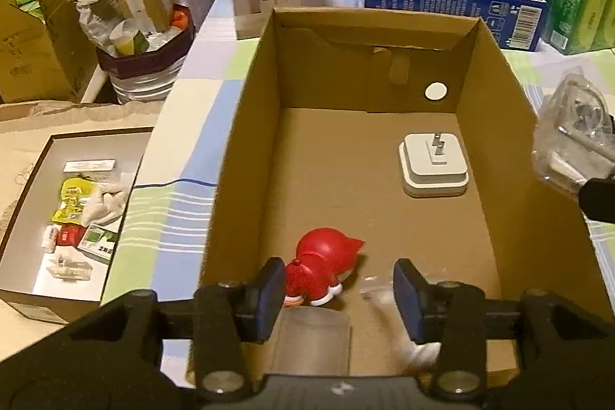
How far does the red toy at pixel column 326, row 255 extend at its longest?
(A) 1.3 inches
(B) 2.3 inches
(B) 2.3 inches
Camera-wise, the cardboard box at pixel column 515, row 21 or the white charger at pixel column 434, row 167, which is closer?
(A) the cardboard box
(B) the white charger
(B) the white charger
